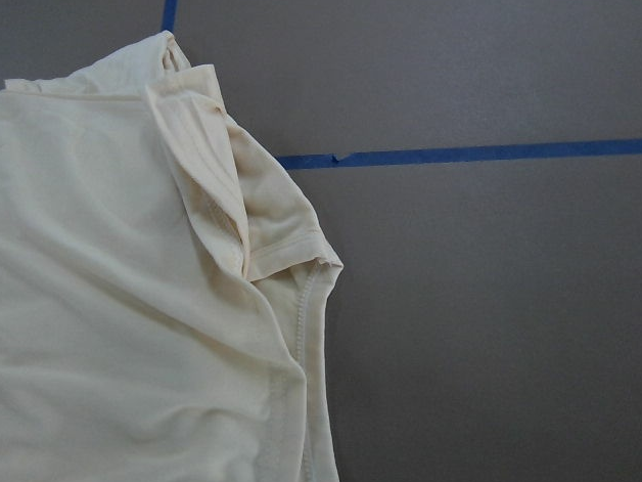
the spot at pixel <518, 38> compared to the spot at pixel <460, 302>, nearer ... the spot at pixel <460, 302>
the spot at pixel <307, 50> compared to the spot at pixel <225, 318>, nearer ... the spot at pixel <225, 318>
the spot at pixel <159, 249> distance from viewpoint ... 28.8 centimetres
